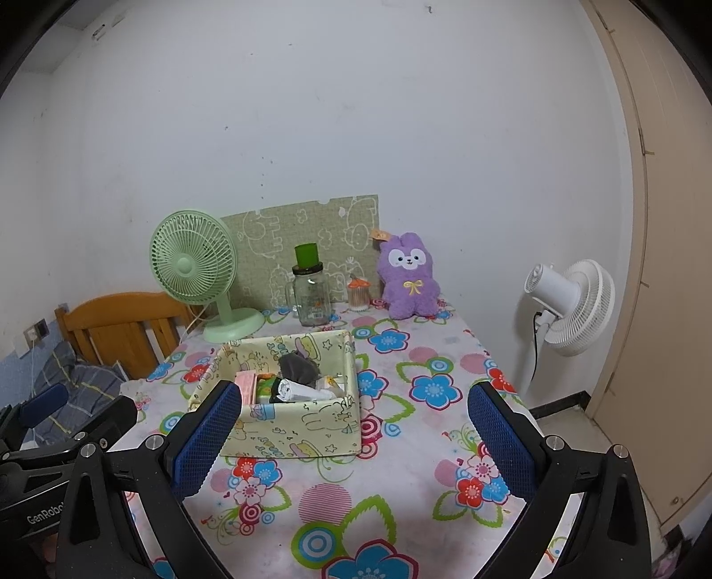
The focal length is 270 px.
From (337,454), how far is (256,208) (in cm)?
62.5

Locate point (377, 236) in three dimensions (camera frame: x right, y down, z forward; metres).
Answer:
(0.061, -0.175, 0.687)

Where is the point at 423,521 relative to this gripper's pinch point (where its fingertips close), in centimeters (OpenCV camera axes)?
(6.8, 17.9, 7.5)

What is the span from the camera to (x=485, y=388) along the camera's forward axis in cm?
9.7

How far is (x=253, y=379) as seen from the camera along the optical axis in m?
0.335

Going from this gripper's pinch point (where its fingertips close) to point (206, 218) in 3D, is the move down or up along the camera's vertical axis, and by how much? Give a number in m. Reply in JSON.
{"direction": "up", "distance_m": 0.211}

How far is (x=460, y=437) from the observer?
0.982 ft

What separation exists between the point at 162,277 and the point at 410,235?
60.9 centimetres

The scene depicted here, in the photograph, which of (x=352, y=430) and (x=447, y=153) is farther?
(x=447, y=153)

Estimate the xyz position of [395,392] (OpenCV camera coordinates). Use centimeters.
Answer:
(6.4, 13.3, 40.2)

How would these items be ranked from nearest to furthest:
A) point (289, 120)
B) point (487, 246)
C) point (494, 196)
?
point (289, 120) < point (494, 196) < point (487, 246)

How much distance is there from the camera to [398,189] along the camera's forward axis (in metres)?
0.662

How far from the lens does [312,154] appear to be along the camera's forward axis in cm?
62.2

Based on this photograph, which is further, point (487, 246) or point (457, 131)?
point (487, 246)

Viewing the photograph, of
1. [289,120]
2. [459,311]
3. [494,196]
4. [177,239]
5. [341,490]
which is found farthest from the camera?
[459,311]

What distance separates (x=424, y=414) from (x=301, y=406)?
182 mm

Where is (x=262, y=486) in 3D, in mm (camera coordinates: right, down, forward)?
(-107, 213, 259)

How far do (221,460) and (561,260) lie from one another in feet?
3.455

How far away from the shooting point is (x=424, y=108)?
0.573m

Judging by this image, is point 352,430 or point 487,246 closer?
point 352,430

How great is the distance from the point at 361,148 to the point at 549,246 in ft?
2.172

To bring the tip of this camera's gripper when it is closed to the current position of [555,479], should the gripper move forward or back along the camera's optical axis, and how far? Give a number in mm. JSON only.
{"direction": "back", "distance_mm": 83}

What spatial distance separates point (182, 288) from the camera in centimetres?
51.2

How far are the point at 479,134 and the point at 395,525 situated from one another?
853 mm

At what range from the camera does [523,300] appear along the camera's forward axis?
78.3cm

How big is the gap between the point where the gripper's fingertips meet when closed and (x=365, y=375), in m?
0.331

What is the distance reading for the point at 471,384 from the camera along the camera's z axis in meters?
0.390
